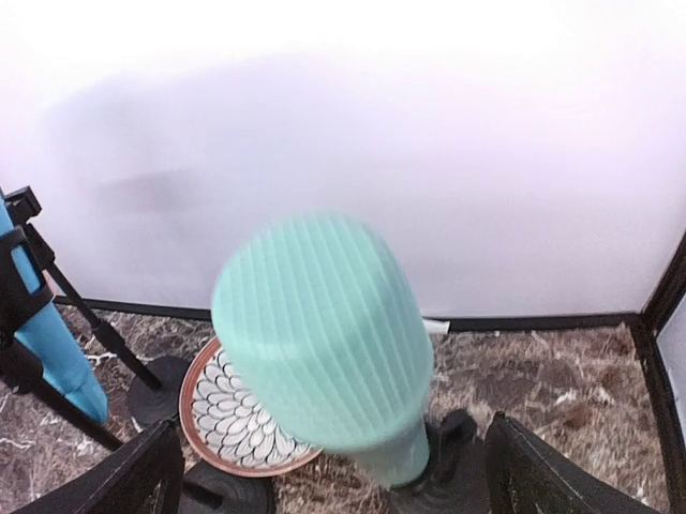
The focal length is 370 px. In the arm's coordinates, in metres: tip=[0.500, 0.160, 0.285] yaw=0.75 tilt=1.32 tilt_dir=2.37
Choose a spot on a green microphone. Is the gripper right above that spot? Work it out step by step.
Green microphone: at (317, 321)
Where the gripper would land: (334, 444)
Offset right in the picture ≈ 0.006 m (measured parallel to the ground, though from here the point appears left of the landing spot)
Offset up in the picture ≈ 0.001 m
Picture right, in the arm's axes = (cos(yaw), sin(yaw)) = (cos(0.75), sin(0.75)) = (0.732, 0.682)
Picture up, in the arm's axes = (-sin(yaw), cos(yaw)) = (-0.682, 0.732)
Move = offset right * picture right + offset up * picture up = 0.006 * (0.732, 0.682) + 0.001 * (-0.682, 0.732) = (0.004, 0.005) m
New position = tip + move = (0.500, 0.160) + (0.004, 0.005) = (0.504, 0.165) m
Distance to move = sqrt(0.004^2 + 0.005^2) = 0.006 m
Lined up (within 0.02 m)? 0.006 < 0.02, so yes
